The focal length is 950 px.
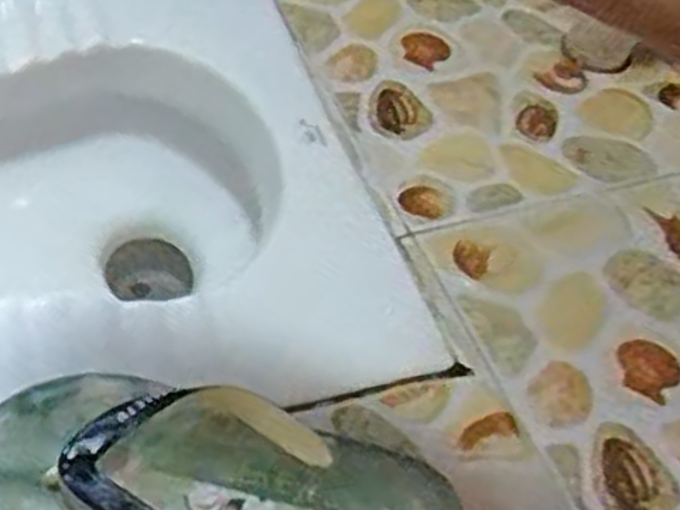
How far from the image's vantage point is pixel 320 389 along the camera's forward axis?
600 mm

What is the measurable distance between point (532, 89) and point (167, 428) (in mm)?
430

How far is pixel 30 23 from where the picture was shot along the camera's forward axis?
712mm

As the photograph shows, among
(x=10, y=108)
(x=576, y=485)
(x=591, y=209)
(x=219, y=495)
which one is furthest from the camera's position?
(x=591, y=209)

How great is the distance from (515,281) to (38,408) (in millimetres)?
334

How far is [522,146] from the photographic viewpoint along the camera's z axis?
763 mm

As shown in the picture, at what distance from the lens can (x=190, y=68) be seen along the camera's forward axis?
73.3 centimetres

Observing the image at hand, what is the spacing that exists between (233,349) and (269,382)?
0.099 feet

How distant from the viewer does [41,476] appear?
504mm

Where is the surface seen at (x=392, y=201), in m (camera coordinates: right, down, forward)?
(0.035, -0.039, 0.695)

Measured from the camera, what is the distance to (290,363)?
0.60 m

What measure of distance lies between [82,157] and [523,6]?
407 mm

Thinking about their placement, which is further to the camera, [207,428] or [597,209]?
[597,209]

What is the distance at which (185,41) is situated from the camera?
2.442 feet

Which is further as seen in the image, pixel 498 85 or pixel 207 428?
pixel 498 85

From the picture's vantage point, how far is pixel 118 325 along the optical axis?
1.952ft

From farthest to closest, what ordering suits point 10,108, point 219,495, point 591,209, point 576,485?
point 591,209
point 10,108
point 576,485
point 219,495

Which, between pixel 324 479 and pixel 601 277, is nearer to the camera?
pixel 324 479

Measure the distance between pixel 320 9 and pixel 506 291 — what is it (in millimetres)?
294

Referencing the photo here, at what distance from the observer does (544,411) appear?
24.92 inches

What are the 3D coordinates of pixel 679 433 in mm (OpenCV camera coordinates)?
(200, 106, 649)

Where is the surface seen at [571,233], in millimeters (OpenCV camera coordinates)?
(158, -17, 719)

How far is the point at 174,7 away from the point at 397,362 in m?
0.35
